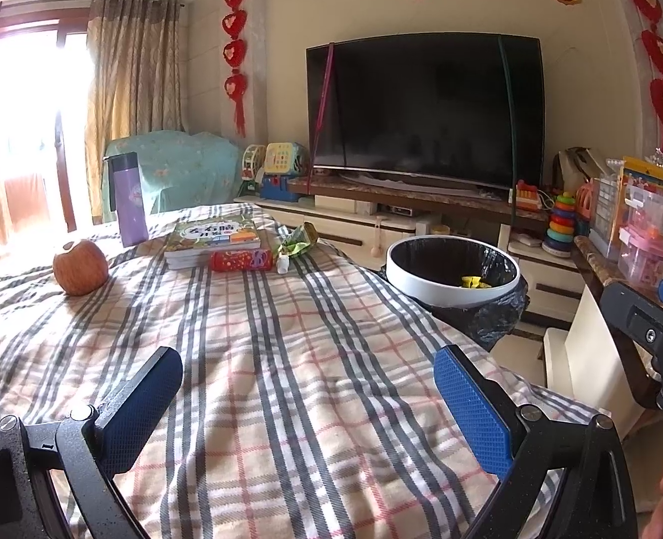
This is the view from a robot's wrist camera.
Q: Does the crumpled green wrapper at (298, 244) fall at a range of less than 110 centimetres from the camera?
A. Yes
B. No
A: A
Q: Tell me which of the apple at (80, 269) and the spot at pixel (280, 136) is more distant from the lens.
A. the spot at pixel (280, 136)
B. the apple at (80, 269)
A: A
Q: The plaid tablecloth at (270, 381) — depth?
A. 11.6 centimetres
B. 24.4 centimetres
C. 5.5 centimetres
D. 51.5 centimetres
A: B
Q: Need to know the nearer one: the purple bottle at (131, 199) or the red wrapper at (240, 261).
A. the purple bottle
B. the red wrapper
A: B
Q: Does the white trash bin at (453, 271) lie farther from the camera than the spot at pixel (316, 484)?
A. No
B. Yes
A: B
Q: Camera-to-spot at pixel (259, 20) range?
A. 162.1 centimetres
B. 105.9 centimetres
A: A
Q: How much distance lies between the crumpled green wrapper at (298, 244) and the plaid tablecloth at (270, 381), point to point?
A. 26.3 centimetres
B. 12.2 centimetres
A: A
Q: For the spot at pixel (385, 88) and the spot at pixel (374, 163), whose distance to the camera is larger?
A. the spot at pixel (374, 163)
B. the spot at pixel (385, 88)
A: A
